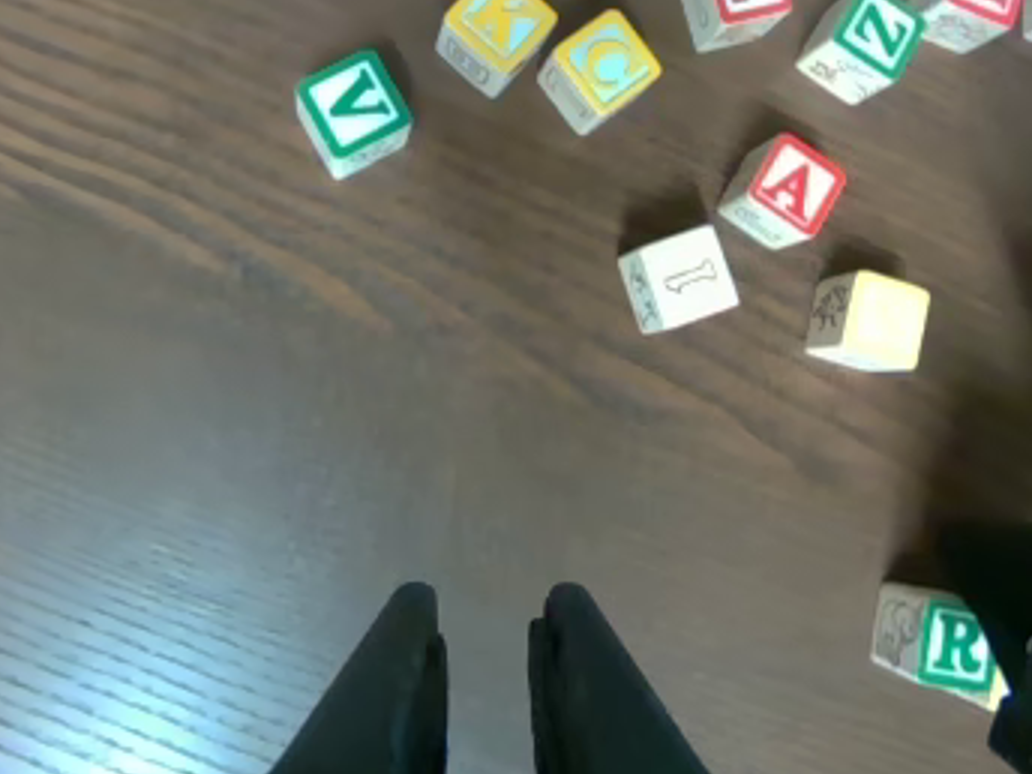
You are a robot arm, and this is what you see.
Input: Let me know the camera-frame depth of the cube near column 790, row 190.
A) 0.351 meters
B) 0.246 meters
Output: A) 0.351 meters
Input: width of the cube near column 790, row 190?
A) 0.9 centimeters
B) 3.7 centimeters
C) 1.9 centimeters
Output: B) 3.7 centimeters
